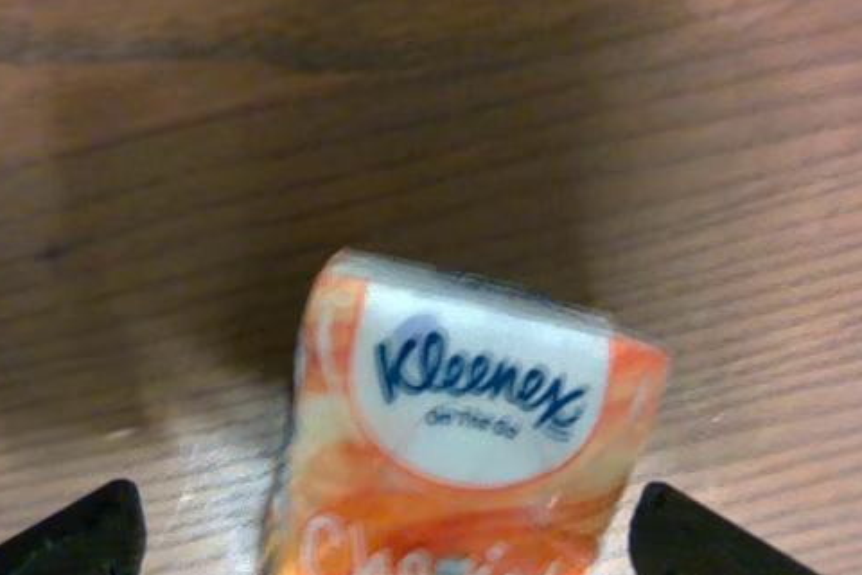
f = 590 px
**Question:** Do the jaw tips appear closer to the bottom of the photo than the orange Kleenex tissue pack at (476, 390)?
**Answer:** yes

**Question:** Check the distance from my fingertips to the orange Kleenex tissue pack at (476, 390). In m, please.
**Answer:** 0.032 metres

